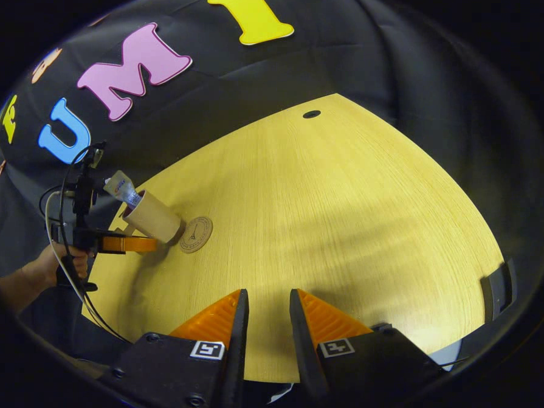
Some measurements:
What's the camera's distance to the point at (176, 322) (m)? Just the number.

0.239

What distance separates the coaster near (195, 235) from the point at (146, 202) (m)? Just the number.

0.122

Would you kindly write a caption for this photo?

A fisheye view from a gripper shows a hand-held device near a cup and a round coaster on a table, with colorful letters on a dark backdrop.

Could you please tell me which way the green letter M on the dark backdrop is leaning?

The letter M is actually pink rather than green, and it's tilted counterclockwise, so its top leans to the left.

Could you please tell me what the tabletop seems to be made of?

Wood or wood-effect laminate

Guess how far the point at (146, 202) is from the lens. (in m) Just the number.

0.306

How far does the camera sit from the coaster near (195, 235) (m)? Just the number.

0.365

